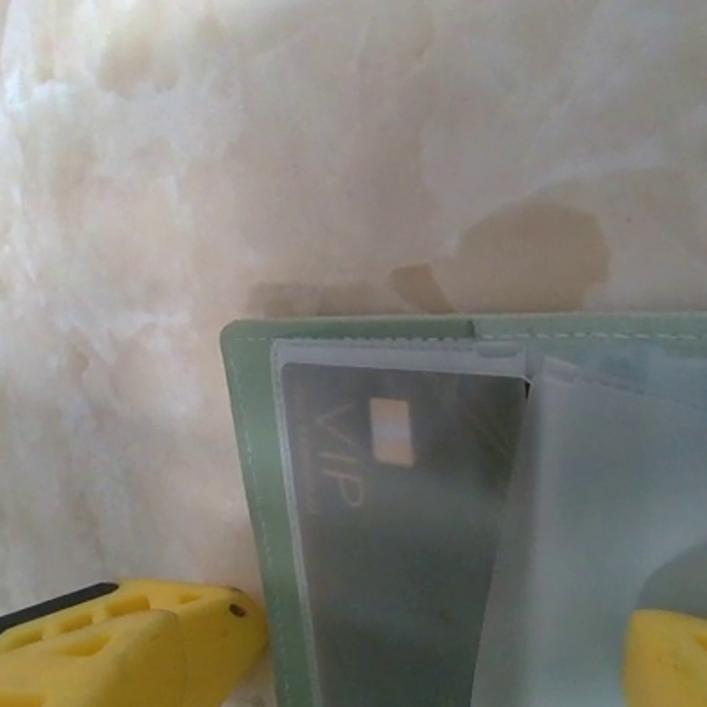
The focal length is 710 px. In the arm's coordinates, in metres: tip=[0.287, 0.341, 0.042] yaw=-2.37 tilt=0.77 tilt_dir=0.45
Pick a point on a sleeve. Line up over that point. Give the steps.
Sleeve: at (671, 514)
Going straight down, the gripper lands at: (500, 581)
Gap right in the image ≈ 0.023 m
Gap up in the image ≈ 0.017 m
Image right, in the arm's axes = (cos(yaw), sin(yaw)) = (cos(-2.37), sin(-2.37)) = (-0.717, -0.697)
Image up, in the arm's axes = (-sin(yaw), cos(yaw)) = (0.697, -0.717)
Move = gap right × image right + gap up × image up = 0.023 × (-0.717, -0.697) + 0.017 × (0.697, -0.717) = (-0.005, -0.028) m
New position = tip + move = (0.287, 0.341) + (-0.005, -0.028) = (0.282, 0.313) m
Distance to move = √((-0.005)² + (-0.028)²) = 0.028 m
Lined up to begin with (within 0.02 m)? 0.028 ≥ 0.02, so no
